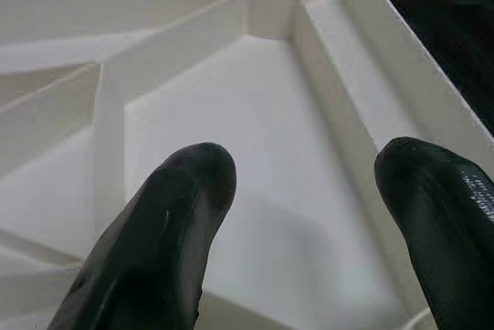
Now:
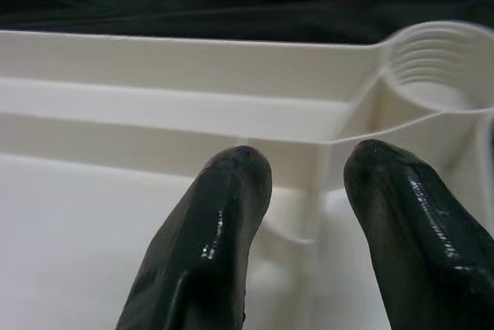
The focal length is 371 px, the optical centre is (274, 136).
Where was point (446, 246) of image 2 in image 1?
on the gripper
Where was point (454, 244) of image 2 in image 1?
on the gripper
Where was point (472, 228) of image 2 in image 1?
on the gripper
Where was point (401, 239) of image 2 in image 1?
on the gripper
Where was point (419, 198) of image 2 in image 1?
on the gripper
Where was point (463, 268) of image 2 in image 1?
on the gripper
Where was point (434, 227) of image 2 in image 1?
on the gripper
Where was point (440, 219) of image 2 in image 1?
on the gripper
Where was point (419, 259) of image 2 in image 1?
on the gripper
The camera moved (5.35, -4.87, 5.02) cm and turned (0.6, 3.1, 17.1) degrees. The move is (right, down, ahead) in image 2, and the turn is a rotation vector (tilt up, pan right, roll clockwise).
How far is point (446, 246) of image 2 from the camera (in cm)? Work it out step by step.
Match in image 1: it moves with the camera, so can't triangulate
Estimated depth ≈ 5.9 cm
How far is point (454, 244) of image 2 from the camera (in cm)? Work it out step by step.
Match in image 1: it moves with the camera, so can't triangulate
Estimated depth ≈ 5.9 cm
